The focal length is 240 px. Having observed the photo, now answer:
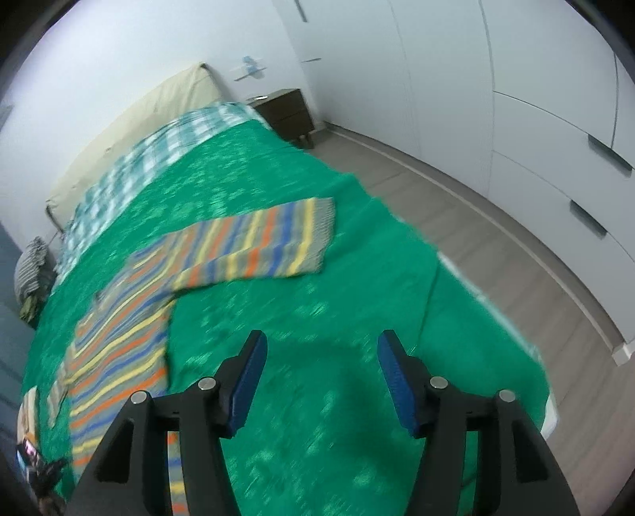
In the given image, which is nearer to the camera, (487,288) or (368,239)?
(368,239)

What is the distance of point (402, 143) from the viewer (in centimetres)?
100.6

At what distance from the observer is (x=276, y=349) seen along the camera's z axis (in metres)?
0.212

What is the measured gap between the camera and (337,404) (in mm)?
168

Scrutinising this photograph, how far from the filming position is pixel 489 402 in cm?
6.1

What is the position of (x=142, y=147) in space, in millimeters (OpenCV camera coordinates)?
(-1047, -730, 1037)

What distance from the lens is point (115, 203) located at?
0.955m

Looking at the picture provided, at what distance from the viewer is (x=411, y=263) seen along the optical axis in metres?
0.215

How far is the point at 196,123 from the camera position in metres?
1.068

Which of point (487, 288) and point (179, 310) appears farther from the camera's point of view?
point (487, 288)

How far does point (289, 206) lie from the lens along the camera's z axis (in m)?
0.309

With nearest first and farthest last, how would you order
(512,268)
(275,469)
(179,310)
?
(275,469) → (179,310) → (512,268)

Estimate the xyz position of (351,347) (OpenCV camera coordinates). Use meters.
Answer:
(0.026, 0.061, 0.191)

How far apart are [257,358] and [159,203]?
0.698 metres

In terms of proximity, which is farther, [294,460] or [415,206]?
[415,206]

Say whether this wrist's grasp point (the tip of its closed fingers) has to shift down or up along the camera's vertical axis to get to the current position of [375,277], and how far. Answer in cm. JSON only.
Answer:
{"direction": "up", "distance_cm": 3.1}

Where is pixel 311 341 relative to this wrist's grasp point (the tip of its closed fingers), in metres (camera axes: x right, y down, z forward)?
(-0.008, 0.024, 0.076)

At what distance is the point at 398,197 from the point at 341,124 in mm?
799

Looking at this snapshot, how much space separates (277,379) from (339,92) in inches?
59.80

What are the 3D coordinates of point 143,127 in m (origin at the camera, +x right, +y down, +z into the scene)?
(-1.096, -0.895, 1.040)

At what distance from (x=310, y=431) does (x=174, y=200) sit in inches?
23.89

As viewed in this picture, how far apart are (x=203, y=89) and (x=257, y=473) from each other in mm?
1732

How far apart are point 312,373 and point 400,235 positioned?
155 mm

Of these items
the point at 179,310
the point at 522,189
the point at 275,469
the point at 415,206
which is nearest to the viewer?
the point at 275,469

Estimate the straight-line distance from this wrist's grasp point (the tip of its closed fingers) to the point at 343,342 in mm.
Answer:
72

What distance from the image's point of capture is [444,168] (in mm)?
854

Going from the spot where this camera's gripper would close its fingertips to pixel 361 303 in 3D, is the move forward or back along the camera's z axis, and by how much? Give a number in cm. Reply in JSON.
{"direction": "forward", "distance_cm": 8.0}
